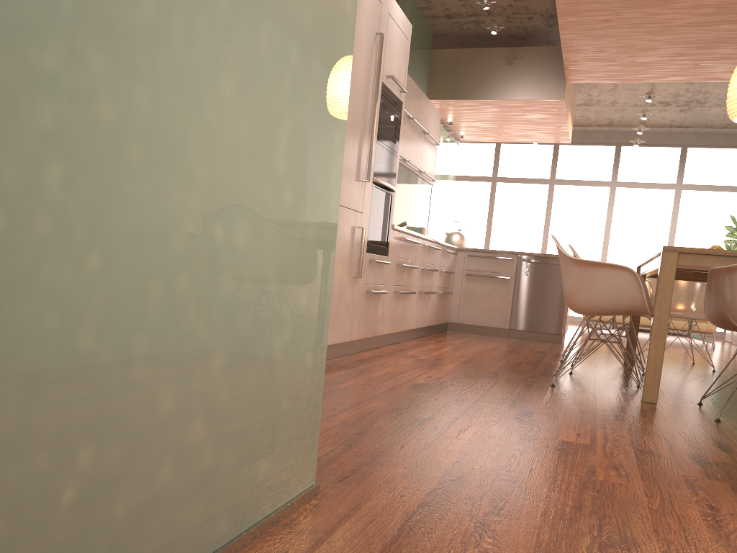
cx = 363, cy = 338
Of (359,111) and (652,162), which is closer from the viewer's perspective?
(359,111)

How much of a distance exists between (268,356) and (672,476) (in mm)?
1413

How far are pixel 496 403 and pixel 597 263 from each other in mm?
1090

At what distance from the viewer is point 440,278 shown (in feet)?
20.3

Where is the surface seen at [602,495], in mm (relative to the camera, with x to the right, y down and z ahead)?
(641, 421, 1706)

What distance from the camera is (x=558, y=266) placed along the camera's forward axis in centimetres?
642

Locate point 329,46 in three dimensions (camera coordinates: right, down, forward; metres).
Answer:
(-0.07, -0.59, 1.29)

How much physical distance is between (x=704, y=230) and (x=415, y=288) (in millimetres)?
7401

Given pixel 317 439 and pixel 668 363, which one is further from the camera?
pixel 668 363

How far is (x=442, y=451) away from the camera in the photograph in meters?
1.99

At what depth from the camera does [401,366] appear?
3772 mm

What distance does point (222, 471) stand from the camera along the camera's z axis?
43.0 inches

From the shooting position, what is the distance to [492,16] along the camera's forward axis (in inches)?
270

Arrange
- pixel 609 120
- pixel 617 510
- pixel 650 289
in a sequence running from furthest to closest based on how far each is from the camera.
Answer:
pixel 609 120, pixel 650 289, pixel 617 510

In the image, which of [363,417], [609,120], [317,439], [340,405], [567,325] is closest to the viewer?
[317,439]

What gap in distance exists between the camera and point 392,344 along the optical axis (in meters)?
4.95

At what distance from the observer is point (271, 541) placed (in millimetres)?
1226

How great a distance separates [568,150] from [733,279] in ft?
29.1

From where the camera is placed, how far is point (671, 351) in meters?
6.97

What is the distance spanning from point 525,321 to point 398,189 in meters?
1.97

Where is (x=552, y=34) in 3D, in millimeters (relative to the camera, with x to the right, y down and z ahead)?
(2128, -3426, 7162)

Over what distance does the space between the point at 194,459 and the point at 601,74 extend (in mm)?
6843

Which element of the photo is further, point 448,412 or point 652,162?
point 652,162
